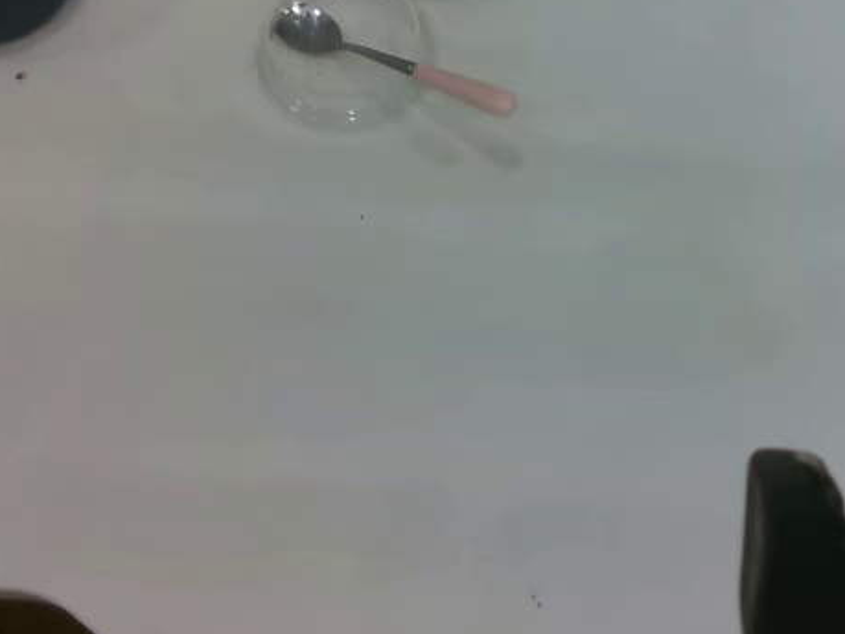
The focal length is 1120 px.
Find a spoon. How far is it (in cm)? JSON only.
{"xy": [304, 28], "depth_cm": 55.9}
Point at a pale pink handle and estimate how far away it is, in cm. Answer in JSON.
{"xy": [468, 91], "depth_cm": 53.6}
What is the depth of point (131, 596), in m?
0.433
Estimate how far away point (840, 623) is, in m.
0.090
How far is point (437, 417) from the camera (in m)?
0.471
